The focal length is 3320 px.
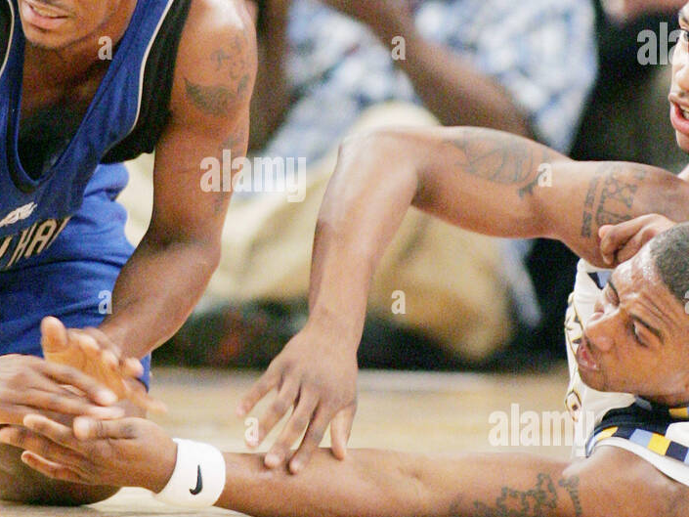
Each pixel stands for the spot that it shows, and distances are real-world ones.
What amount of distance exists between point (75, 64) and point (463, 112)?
17.0ft

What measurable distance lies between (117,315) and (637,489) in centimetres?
116

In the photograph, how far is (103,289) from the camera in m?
7.87

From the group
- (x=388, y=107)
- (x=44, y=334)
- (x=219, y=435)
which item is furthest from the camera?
(x=388, y=107)

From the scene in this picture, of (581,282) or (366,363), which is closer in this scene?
(581,282)

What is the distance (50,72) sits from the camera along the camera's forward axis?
22.3ft

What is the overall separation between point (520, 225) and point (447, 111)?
16.0 ft

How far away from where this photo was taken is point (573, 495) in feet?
21.0

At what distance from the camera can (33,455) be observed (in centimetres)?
622

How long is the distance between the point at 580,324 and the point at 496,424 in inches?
113

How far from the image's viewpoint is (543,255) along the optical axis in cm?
1259

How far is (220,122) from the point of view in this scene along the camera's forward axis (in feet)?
22.6

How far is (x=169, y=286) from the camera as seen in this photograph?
22.6 feet

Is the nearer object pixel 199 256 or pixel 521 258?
pixel 199 256

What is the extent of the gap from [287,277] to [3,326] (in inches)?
174

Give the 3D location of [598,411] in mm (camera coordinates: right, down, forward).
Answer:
(522, 316, 6857)

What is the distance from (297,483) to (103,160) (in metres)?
1.31

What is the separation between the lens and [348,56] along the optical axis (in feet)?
41.0

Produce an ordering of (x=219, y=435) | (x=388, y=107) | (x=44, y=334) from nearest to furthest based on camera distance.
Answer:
(x=44, y=334) < (x=219, y=435) < (x=388, y=107)

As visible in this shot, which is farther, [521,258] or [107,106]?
[521,258]

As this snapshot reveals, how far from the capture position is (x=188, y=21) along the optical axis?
6.86m

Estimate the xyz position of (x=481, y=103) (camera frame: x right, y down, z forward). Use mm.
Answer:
(490, -557, 11919)

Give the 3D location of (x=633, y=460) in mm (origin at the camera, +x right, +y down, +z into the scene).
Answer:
(554, 388, 6390)
